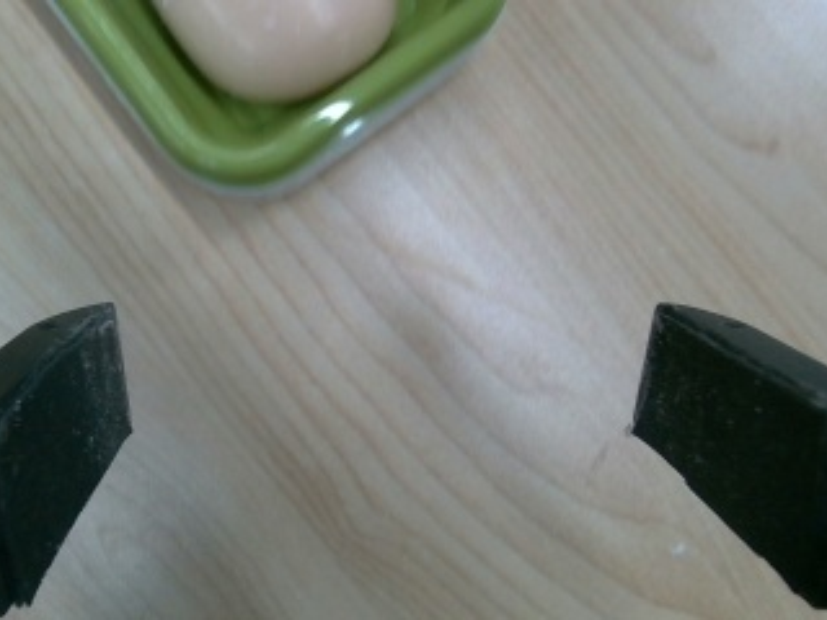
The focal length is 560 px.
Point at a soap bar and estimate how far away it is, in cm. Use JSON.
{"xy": [272, 47], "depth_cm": 12.5}
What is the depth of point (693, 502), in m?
0.170
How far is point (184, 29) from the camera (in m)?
0.126
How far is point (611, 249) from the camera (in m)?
0.165
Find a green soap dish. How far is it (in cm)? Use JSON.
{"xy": [254, 148], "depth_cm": 12.5}
